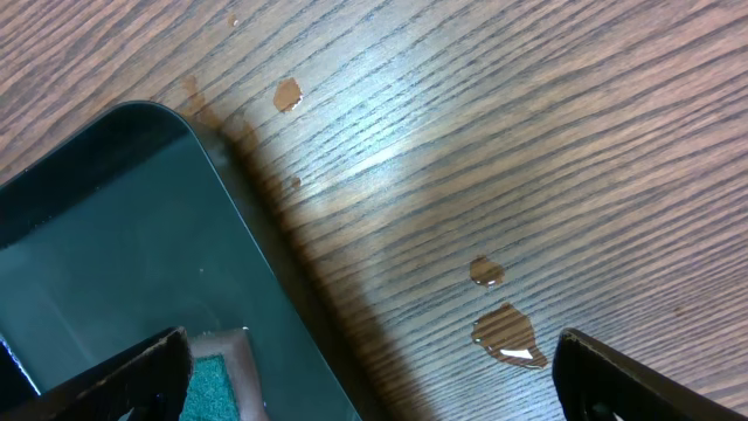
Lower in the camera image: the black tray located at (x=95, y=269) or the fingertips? the fingertips
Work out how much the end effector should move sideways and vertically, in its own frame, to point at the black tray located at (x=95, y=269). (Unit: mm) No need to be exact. 143 mm to the left, then 38 mm down
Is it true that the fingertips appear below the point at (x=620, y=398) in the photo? no
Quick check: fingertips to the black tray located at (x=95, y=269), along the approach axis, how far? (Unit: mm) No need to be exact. 90 mm
